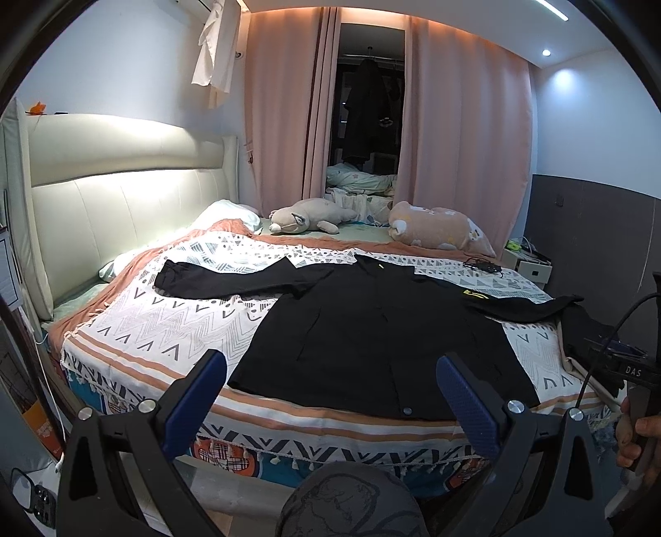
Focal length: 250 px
Prompt: i need the depth for the spot at (346,252)
Measure in centimetres. Number only.
Response: 107.6

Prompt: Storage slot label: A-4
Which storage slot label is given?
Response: Slot A-4

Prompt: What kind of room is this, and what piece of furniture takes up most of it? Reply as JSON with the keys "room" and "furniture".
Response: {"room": "bedroom", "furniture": "bed"}

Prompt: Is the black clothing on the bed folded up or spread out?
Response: It is spread out flat with its sleeves extended.

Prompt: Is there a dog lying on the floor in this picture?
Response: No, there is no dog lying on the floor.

